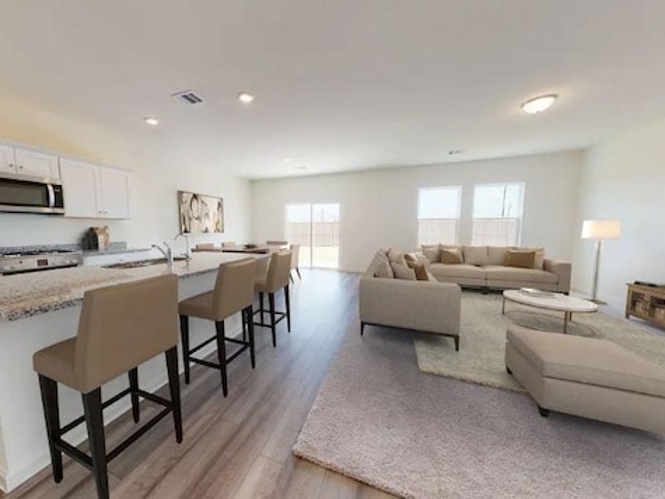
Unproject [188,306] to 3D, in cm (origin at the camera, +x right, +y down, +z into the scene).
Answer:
(-108, 41, 189)

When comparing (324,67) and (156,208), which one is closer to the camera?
(324,67)

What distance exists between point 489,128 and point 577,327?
9.05ft

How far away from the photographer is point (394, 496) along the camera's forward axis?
1350 mm

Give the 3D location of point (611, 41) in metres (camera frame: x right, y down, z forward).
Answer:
(2.02, -1.55, 2.41)

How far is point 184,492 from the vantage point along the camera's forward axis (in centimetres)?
121

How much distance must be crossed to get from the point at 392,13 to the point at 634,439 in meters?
2.93

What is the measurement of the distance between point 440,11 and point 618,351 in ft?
8.17

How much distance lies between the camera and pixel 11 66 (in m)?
2.00

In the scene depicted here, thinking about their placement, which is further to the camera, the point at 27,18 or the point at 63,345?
the point at 27,18

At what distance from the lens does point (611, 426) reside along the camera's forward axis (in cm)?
196

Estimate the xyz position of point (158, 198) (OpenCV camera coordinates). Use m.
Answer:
(-3.22, -0.93, 4.63)

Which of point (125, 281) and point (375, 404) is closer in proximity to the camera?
point (125, 281)

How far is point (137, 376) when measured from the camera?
156 cm

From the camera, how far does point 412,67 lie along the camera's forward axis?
257cm

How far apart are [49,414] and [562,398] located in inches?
109

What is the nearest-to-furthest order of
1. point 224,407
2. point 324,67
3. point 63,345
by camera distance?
point 63,345 → point 224,407 → point 324,67

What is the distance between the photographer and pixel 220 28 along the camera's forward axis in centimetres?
183

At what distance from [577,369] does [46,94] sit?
5.05 meters

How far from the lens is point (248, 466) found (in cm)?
139

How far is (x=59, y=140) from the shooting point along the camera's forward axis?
10.0ft

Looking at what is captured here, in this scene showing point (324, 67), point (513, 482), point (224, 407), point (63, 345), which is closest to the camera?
point (63, 345)

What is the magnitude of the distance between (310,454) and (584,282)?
615 cm
